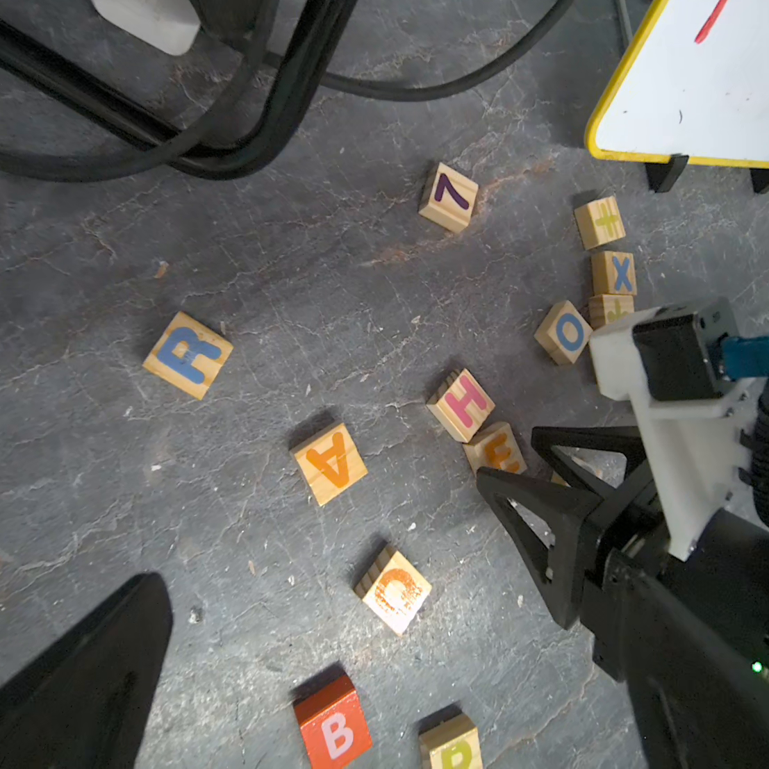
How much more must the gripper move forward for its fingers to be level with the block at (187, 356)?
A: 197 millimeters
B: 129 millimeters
B: 129 millimeters
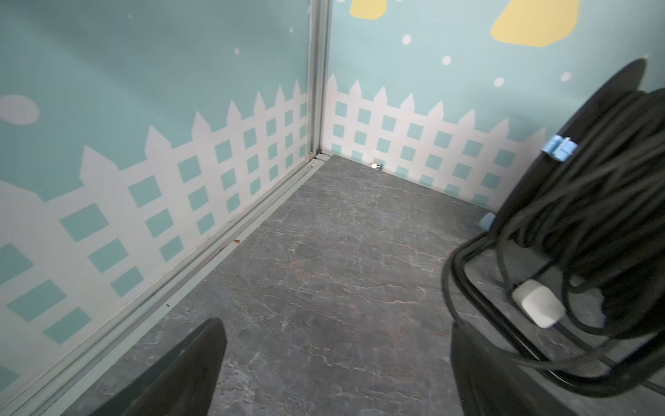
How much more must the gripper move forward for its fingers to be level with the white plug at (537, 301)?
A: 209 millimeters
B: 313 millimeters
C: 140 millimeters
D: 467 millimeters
C: 140 millimeters
